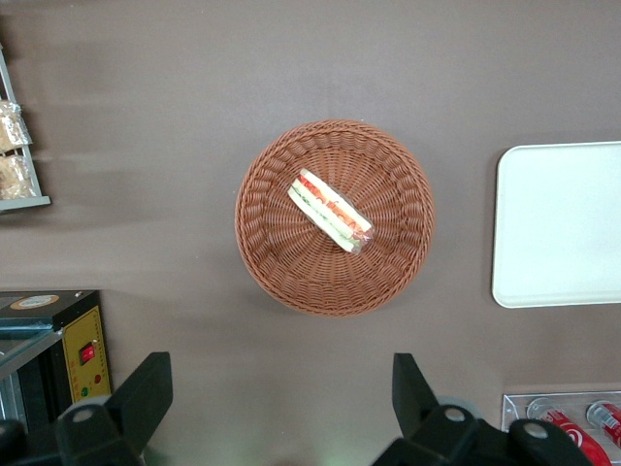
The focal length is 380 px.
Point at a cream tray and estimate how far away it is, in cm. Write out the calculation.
Location: (563, 223)
Endpoints: (555, 145), (555, 306)
Size in pixels = 306 − 145 = 161 px
Real size ≈ 26.5 cm
Distance = focal length × real size / size in pixels = 380 × 26.5 / 161 = 62.5 cm
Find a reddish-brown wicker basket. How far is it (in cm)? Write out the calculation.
Location: (262, 244)
Endpoints: (235, 217), (434, 217)
Size in pixels = 434 − 235 = 199 px
Real size ≈ 29.0 cm
Distance = focal length × real size / size in pixels = 380 × 29.0 / 199 = 55.4 cm
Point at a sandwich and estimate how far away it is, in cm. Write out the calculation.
Location: (331, 211)
Endpoints: (317, 225), (343, 197)
Size in pixels = √((343 − 317)² + (225 − 197)²) = 38 px
Real size ≈ 5.1 cm
Distance = focal length × real size / size in pixels = 380 × 5.1 / 38 = 51.0 cm
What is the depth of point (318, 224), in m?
0.513
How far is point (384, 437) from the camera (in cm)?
68.3
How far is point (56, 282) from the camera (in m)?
0.625
